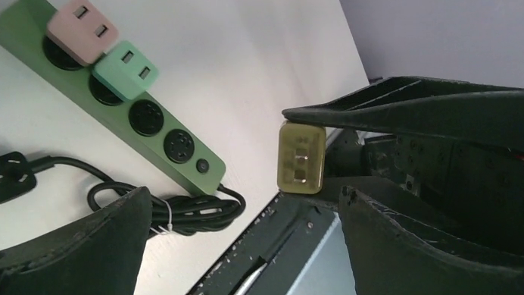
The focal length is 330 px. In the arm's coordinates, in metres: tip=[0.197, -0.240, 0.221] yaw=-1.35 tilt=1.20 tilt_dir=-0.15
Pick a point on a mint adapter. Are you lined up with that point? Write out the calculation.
Mint adapter: pixel (124, 70)
Going straight down, the gripper lands at: (89, 200)
Offset right in the image ≈ -0.005 m (as if seen from straight overhead; perspective puts the point's pixel right of the landing spot)
Offset up in the image ≈ 0.102 m
Image right, in the arm's axes = (cos(yaw), sin(yaw)) = (cos(-1.35), sin(-1.35)) = (0.219, -0.976)
Image up, in the arm's axes = (-sin(yaw), cos(yaw)) = (0.976, 0.219)
Move = offset right × image right + offset up × image up = -0.005 × (0.219, -0.976) + 0.102 × (0.976, 0.219) = (0.098, 0.027) m
Target = tip + move = (0.197, -0.240) + (0.098, 0.027) = (0.295, -0.213) m
Length of the move = √(0.098² + 0.027²) = 0.102 m
Lined up (within 0.02 m)? 0.102 ≥ 0.02, so no
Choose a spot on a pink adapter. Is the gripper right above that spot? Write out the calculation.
Pink adapter: pixel (82, 29)
Going straight down, the gripper lands at: (89, 200)
Offset right in the image ≈ -0.040 m
Offset up in the image ≈ 0.125 m
Image right, in the arm's axes = (cos(yaw), sin(yaw)) = (cos(-1.35), sin(-1.35)) = (0.219, -0.976)
Image up, in the arm's axes = (-sin(yaw), cos(yaw)) = (0.976, 0.219)
Move = offset right × image right + offset up × image up = -0.040 × (0.219, -0.976) + 0.125 × (0.976, 0.219) = (0.113, 0.066) m
Target = tip + move = (0.197, -0.240) + (0.113, 0.066) = (0.310, -0.174) m
Length of the move = √(0.113² + 0.066²) = 0.131 m
Lined up (within 0.02 m)? 0.131 ≥ 0.02, so no
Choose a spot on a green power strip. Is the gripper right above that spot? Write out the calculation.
Green power strip: pixel (161, 133)
Going straight down, the gripper lands at: (89, 200)
Offset right in the image ≈ 0.056 m
Offset up in the image ≈ 0.068 m
Image right, in the arm's axes = (cos(yaw), sin(yaw)) = (cos(-1.35), sin(-1.35)) = (0.219, -0.976)
Image up, in the arm's axes = (-sin(yaw), cos(yaw)) = (0.976, 0.219)
Move = offset right × image right + offset up × image up = 0.056 × (0.219, -0.976) + 0.068 × (0.976, 0.219) = (0.079, -0.040) m
Target = tip + move = (0.197, -0.240) + (0.079, -0.040) = (0.276, -0.280) m
Length of the move = √(0.079² + (-0.040)²) = 0.089 m
Lined up (within 0.02 m)? 0.089 ≥ 0.02, so no
